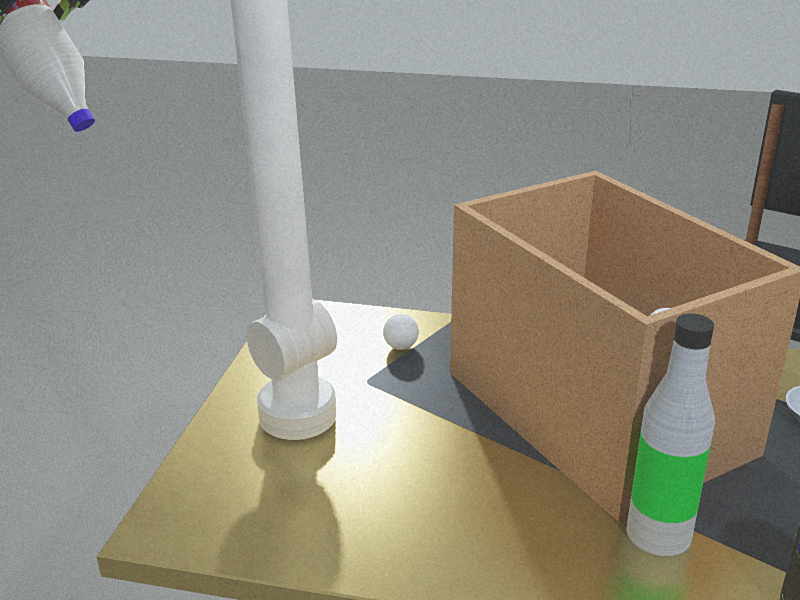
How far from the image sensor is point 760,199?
230.0 cm

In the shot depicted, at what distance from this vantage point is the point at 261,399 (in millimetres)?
1009

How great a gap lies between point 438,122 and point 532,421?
3852mm

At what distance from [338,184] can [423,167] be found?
419 mm

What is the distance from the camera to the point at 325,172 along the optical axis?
4.08 m

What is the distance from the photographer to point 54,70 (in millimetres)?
1172

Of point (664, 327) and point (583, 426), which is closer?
point (664, 327)

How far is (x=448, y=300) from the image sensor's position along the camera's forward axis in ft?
10.02

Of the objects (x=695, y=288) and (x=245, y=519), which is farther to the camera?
(x=695, y=288)

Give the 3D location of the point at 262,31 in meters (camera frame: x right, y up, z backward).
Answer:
(-0.121, 0.237, -0.813)

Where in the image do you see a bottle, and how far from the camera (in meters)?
(674,445), 0.787 meters

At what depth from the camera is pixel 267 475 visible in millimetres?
951

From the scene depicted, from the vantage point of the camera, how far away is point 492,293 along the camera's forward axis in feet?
3.23

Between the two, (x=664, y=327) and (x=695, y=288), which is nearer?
(x=664, y=327)

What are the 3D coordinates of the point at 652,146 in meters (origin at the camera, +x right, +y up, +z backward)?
(1.192, 0.725, -4.355)

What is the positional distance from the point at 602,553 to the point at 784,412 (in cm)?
32.9

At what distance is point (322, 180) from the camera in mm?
4001

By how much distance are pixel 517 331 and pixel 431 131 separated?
3.71 meters
